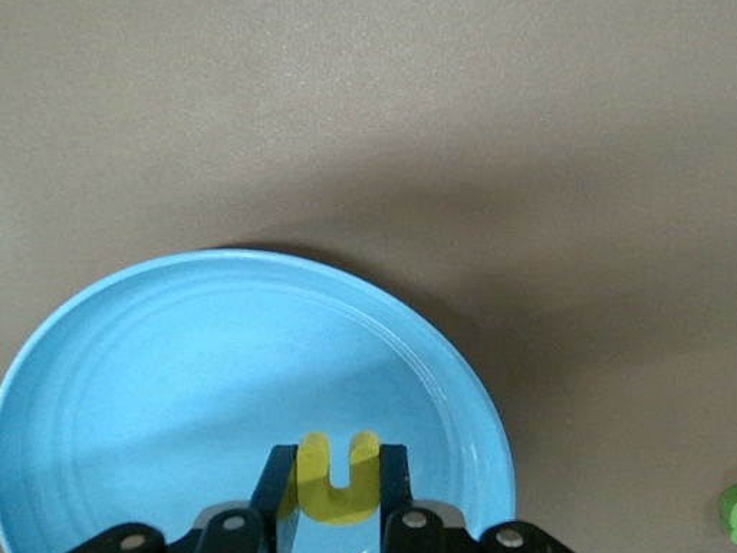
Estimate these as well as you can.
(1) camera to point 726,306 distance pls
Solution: Roughly 8.2 in.
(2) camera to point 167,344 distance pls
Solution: Roughly 8.4 in.
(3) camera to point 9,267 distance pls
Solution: Roughly 8.5 in.
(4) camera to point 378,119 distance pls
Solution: Roughly 7.6 in.
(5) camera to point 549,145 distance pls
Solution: Roughly 7.7 in.
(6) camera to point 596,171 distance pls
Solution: Roughly 7.7 in.
